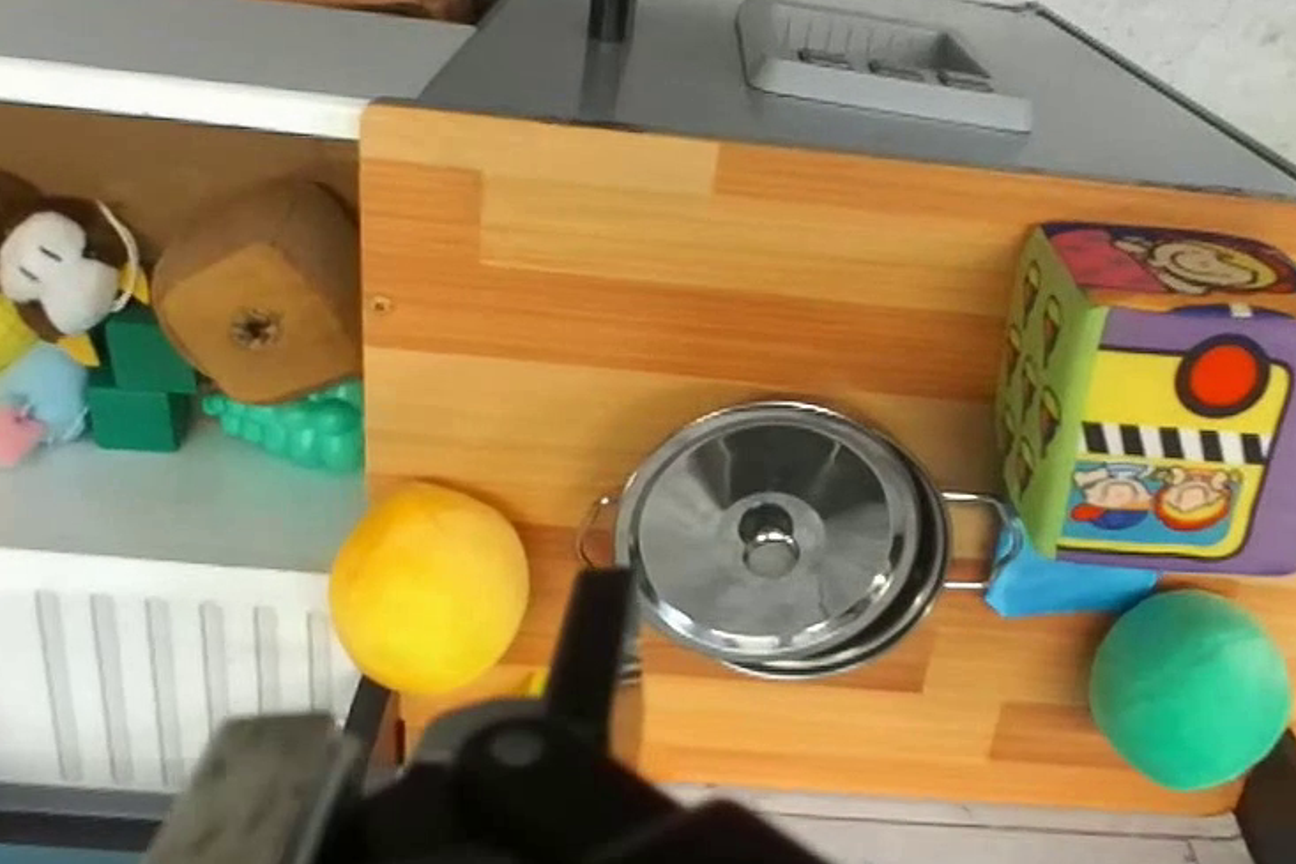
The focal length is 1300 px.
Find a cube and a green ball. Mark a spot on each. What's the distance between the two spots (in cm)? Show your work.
Cube: at (1189, 357), depth: about 35.0 cm
Green ball: at (1189, 672), depth: about 42.3 cm
Offset across the image: about 9.8 cm
Depth offset = 42.3 - 35.0 = 7.3 cm
Total distance = sqrt(offset across the image^2 + depth offset^2) = sqrt(9.8^2 + 7.3^2) = 12.2 cm
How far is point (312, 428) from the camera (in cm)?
47.2
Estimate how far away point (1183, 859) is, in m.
0.480
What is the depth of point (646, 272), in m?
0.402
